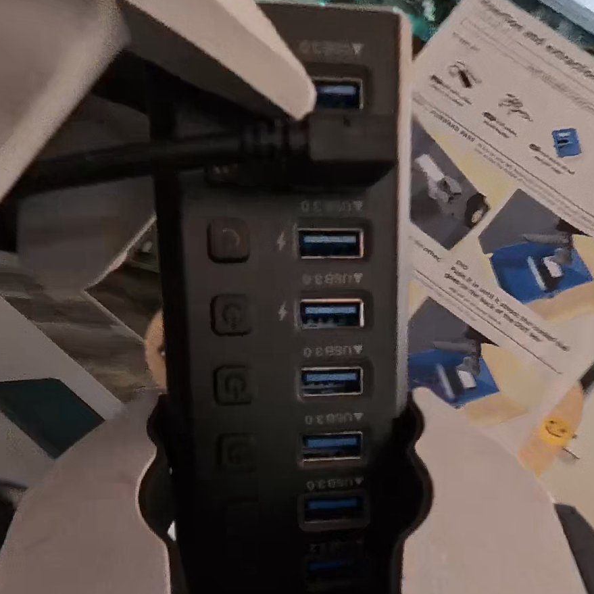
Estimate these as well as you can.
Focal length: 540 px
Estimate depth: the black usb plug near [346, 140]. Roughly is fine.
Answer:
0.10 m
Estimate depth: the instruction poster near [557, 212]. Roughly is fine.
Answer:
0.49 m
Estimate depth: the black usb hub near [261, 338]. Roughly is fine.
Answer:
0.11 m
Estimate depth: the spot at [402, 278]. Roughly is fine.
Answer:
0.11 m
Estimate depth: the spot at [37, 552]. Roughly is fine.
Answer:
0.07 m
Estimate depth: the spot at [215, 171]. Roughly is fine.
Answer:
0.11 m
